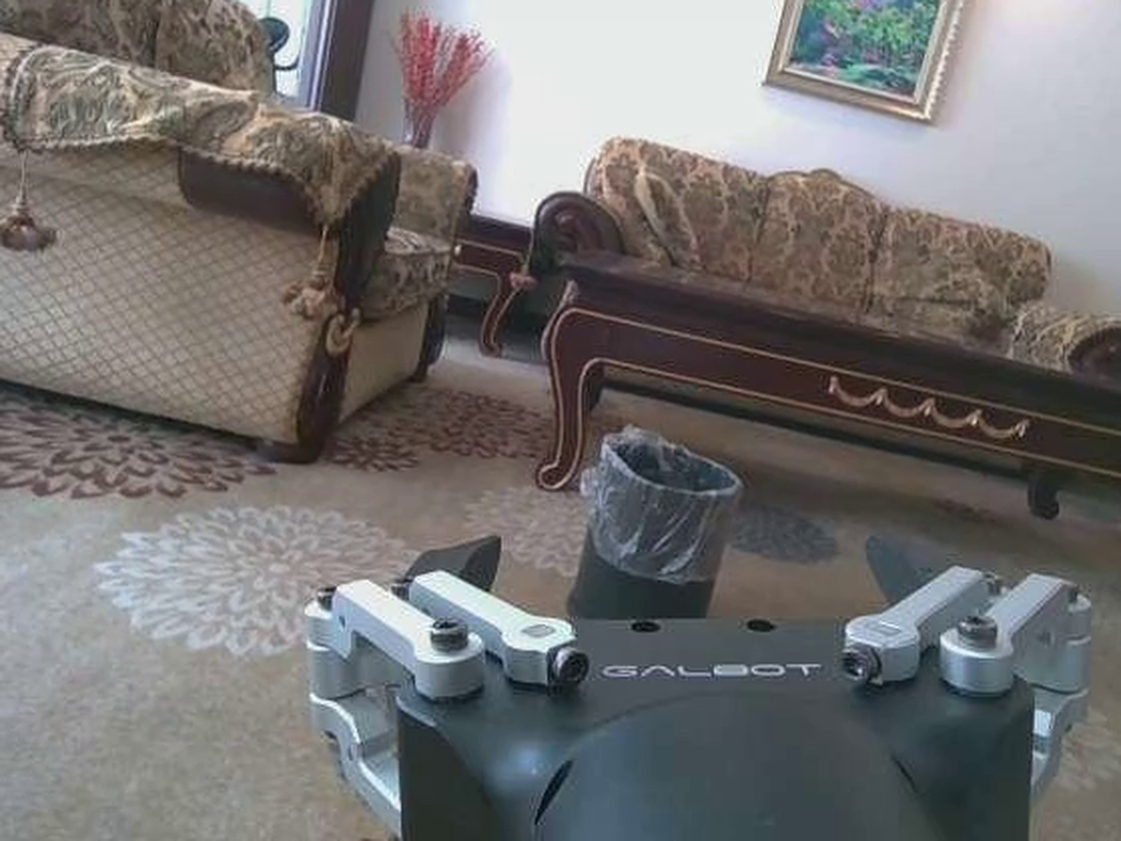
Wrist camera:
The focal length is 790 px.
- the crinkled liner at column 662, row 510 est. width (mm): 240
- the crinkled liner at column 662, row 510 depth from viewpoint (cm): 112.8
